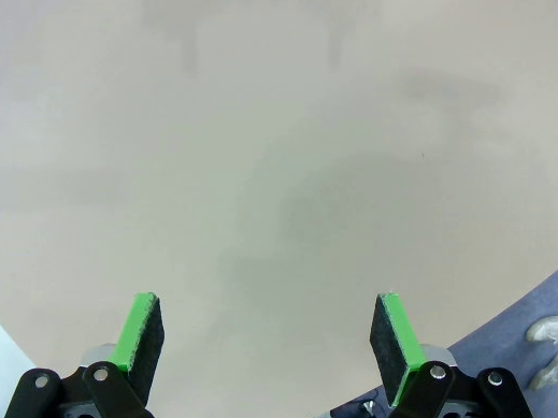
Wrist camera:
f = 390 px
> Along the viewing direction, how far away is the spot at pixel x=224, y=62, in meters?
0.242 meters
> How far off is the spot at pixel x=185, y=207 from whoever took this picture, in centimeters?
27.0 centimeters
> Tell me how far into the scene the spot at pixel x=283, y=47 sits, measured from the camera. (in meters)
0.243 meters
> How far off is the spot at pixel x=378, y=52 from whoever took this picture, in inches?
9.8 inches
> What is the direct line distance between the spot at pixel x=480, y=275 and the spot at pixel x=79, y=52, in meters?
0.373 meters
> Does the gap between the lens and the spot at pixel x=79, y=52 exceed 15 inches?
no
